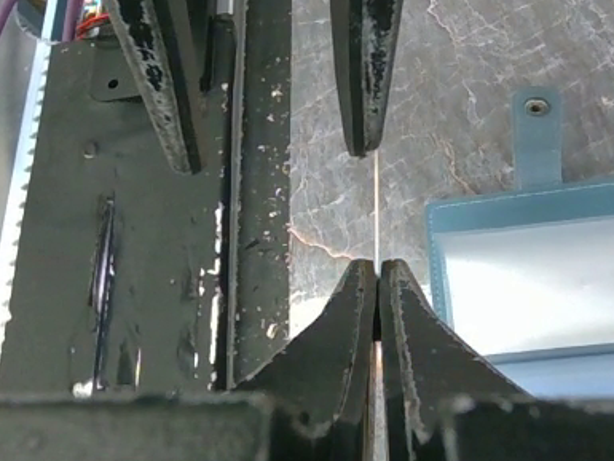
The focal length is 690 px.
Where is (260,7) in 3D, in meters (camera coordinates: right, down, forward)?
(-0.027, -0.135, 0.415)

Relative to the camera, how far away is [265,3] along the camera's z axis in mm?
415

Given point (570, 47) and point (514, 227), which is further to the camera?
point (570, 47)

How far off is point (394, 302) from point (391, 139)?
241mm

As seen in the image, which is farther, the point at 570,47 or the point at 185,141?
the point at 570,47

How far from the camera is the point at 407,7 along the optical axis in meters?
0.37

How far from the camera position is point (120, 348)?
347 millimetres

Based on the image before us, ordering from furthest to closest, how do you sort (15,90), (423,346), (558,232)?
(15,90)
(558,232)
(423,346)

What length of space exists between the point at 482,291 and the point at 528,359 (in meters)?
0.03

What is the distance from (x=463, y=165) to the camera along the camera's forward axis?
328 mm

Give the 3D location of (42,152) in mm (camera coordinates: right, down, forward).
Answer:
(-146, -44, 402)

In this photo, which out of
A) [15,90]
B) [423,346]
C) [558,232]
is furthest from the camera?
[15,90]

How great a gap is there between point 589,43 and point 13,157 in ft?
1.06

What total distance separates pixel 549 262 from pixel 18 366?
26.0 centimetres

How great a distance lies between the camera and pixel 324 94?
1.203 ft

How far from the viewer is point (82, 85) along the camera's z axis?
0.41m

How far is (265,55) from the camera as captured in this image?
403 millimetres

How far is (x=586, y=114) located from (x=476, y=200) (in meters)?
0.07

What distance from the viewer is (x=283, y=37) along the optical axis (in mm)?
403

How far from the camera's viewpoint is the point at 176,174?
1.221 ft

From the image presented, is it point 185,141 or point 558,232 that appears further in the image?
point 558,232

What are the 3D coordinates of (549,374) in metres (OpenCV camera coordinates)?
(0.098, 0.058, 0.272)

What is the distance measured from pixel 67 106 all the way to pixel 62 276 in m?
0.10
